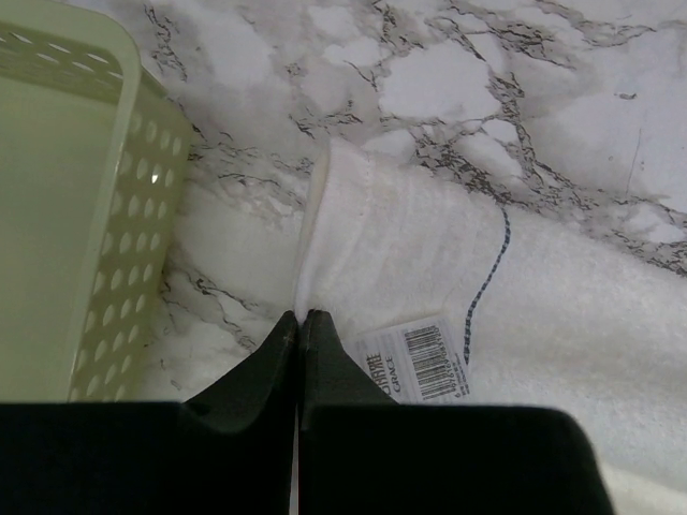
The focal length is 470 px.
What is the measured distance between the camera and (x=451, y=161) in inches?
9.14

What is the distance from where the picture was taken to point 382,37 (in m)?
0.23

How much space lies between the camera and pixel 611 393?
0.852 feet

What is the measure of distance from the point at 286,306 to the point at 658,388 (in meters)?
0.21

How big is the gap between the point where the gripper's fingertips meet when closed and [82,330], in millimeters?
76

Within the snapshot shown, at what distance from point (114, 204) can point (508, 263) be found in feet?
0.64

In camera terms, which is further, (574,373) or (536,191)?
(574,373)

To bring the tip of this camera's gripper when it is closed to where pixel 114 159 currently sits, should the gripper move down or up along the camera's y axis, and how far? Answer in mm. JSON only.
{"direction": "up", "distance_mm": 53}

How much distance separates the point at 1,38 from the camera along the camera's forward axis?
166 mm

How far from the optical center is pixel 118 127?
14.9 centimetres

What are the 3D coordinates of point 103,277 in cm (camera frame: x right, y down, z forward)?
(-8.6, 0.7, 16.3)

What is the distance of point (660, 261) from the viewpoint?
0.23 meters

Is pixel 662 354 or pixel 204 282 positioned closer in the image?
pixel 204 282

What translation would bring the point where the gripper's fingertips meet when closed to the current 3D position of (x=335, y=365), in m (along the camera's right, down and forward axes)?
(0.011, 0.002, -0.052)

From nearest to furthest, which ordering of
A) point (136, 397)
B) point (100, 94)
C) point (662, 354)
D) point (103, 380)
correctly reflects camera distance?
point (103, 380), point (100, 94), point (136, 397), point (662, 354)

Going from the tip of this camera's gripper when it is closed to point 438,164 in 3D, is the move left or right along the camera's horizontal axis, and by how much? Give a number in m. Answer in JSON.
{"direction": "right", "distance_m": 0.060}

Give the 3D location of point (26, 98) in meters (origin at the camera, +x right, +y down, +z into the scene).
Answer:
(-0.161, -0.081, 0.230)

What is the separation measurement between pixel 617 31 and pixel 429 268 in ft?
0.48

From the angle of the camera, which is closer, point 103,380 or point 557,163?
point 103,380

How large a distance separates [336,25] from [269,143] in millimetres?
66

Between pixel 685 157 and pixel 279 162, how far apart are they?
0.20 meters

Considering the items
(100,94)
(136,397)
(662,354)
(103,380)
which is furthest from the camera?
(662,354)

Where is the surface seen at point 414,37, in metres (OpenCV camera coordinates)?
(0.035, -0.108, 0.230)

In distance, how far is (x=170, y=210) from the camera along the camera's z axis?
22.0 centimetres

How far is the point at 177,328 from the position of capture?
236mm

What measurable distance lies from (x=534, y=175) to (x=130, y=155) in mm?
183

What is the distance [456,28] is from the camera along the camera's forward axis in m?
0.23
